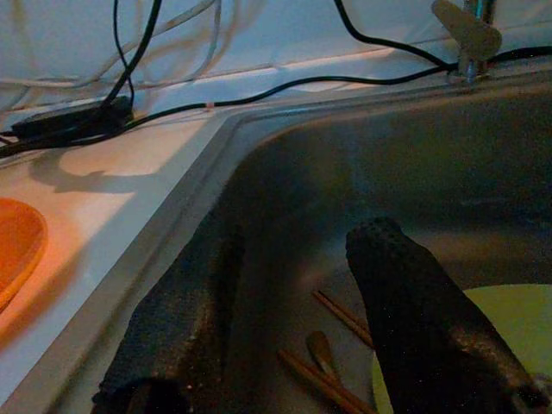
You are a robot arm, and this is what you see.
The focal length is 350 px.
How far away from the viewer does the surface at (316, 133) sit? -> Somewhere near 0.304 metres.
farther from camera: the surface at (111, 300) or the surface at (43, 95)? -> That's the surface at (43, 95).
Tell me the distance between the surface at (8, 374) and the surface at (43, 95). -> It's about 0.443 metres.
What's the distance between the surface at (111, 239) and the surface at (309, 122)? -> About 0.191 metres apart.
closer to camera: the surface at (534, 82) or the surface at (111, 239)? -> It looks like the surface at (111, 239) is nearer.
The surface at (111, 300) and the surface at (534, 82): distance? -> Looks like 0.347 metres.
